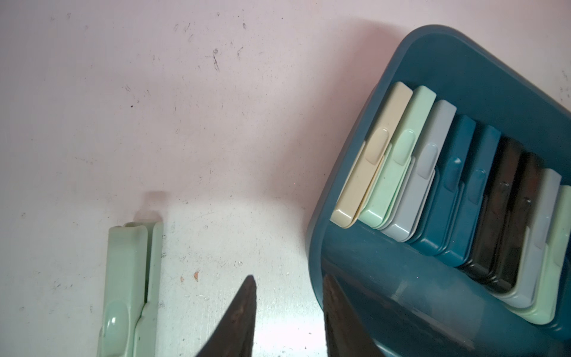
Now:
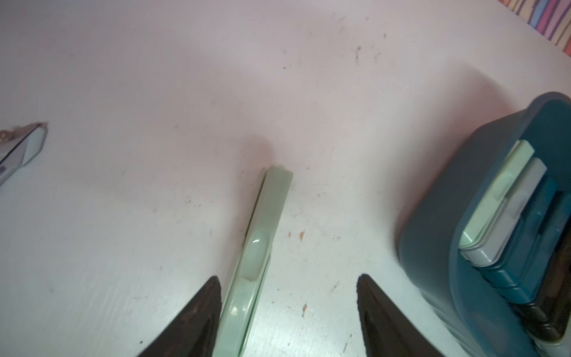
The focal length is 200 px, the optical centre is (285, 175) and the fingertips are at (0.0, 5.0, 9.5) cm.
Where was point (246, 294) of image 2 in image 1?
out of view
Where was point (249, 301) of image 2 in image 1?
out of view
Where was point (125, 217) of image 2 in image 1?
out of view
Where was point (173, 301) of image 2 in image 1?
out of view
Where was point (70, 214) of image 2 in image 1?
out of view
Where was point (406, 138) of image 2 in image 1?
[296, 128]
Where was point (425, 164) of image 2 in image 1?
[325, 148]
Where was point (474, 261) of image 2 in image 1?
[395, 238]
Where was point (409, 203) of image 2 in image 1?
[316, 197]
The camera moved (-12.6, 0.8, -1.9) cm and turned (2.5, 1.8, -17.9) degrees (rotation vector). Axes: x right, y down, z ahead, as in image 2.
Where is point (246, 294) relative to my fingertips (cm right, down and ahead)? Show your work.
In image 1: out of view, so can't triangulate
Depth by eye ~ 14.6 cm
Right of the camera ~ -2.9 cm
Down from the camera ~ 8.1 cm
Offset = (right, down, depth) - fingertips = (-2.9, 8.1, 14.6) - (0.0, 5.0, 9.5) = (-2.9, 3.1, 5.1) cm
Between the fingers? no
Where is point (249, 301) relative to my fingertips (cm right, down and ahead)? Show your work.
In image 1: out of view, so can't triangulate
Depth by eye ~ 14.6 cm
Right of the camera ~ -2.6 cm
Down from the camera ~ 8.6 cm
Offset = (right, down, depth) - fingertips = (-2.6, 8.6, 14.6) - (0.0, 5.0, 9.5) = (-2.6, 3.6, 5.1) cm
Between the fingers? no
